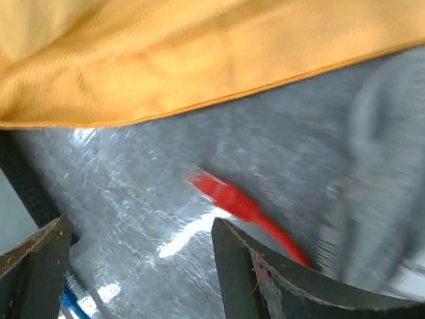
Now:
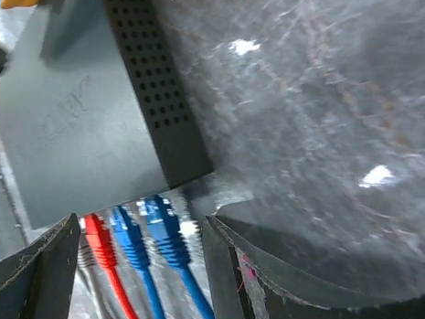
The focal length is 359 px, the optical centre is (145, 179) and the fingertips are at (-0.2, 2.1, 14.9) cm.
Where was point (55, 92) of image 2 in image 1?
out of view
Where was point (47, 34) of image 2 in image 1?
out of view
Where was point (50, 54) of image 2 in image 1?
out of view
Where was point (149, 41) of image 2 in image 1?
[26, 177]
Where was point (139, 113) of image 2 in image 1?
[30, 218]
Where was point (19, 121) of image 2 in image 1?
out of view
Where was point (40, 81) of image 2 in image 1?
out of view
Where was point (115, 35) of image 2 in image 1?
[6, 175]
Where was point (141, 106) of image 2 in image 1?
[30, 213]
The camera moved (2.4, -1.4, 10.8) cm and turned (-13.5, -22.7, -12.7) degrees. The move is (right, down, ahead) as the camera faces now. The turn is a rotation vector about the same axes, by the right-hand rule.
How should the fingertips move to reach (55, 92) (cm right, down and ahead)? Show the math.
Match in image 1: out of view, so can't triangulate
Depth ~ 17.4 cm
Right of the camera = (x - centre x) * depth / focal length = (55 - 145) * 17.4 / 359 = -4.4 cm
Down from the camera = (y - centre y) * depth / focal length = (92 - 179) * 17.4 / 359 = -4.2 cm
Offset = (right, down, depth) - fingertips = (-4.4, -4.2, 17.4) - (-0.2, 2.1, 14.9) = (-4.2, -6.3, 2.5) cm
Between the fingers? no
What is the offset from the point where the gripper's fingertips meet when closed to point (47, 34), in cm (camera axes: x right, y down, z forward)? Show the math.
Match in image 1: out of view, so can't triangulate
Depth ~ 16.4 cm
Right of the camera = (x - centre x) * depth / focal length = (47 - 145) * 16.4 / 359 = -4.5 cm
Down from the camera = (y - centre y) * depth / focal length = (34 - 179) * 16.4 / 359 = -6.6 cm
Offset = (right, down, depth) - fingertips = (-4.5, -6.6, 16.4) - (-0.2, 2.1, 14.9) = (-4.3, -8.7, 1.5) cm
Between the fingers? no
